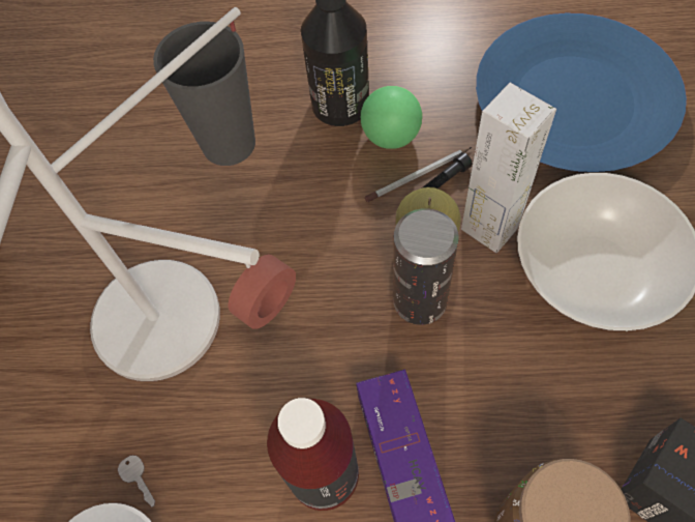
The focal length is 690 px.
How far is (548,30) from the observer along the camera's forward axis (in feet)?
2.684

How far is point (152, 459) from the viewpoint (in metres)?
0.626

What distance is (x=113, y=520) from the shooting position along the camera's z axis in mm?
551

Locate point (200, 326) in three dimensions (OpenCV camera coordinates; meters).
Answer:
(-0.142, 0.063, 0.669)

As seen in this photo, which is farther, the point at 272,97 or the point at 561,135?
the point at 272,97

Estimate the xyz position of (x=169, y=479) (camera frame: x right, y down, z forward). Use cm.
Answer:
(-15.8, 19.3, 61.7)

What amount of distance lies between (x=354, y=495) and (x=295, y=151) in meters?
0.375

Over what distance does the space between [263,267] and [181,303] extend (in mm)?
234

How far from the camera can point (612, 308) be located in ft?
2.178

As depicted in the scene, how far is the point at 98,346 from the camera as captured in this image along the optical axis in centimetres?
66.5

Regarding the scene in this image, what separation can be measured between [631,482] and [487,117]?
12.60 inches

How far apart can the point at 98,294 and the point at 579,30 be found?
0.619 m

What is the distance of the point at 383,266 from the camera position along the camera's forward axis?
0.704m

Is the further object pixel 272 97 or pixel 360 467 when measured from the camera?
pixel 272 97

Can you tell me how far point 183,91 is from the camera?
516 mm

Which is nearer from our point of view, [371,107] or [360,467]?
[360,467]

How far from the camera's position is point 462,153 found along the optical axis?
2.434 feet
